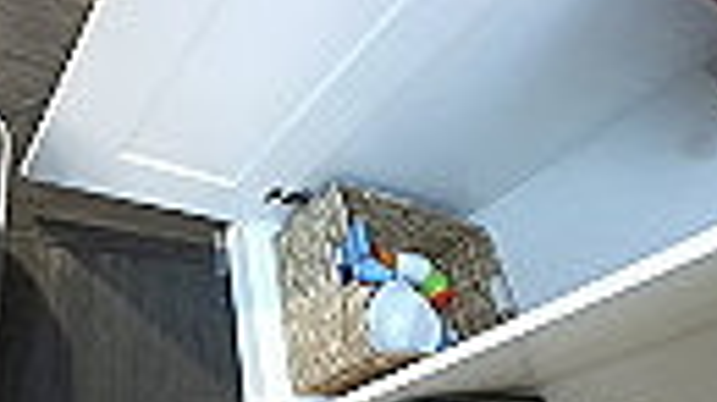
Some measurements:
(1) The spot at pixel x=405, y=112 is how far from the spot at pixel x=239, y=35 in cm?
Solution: 28.7 cm
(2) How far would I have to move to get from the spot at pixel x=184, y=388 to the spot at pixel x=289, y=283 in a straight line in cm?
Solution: 23.7 cm
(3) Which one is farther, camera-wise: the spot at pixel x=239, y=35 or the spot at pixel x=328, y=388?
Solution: the spot at pixel x=328, y=388
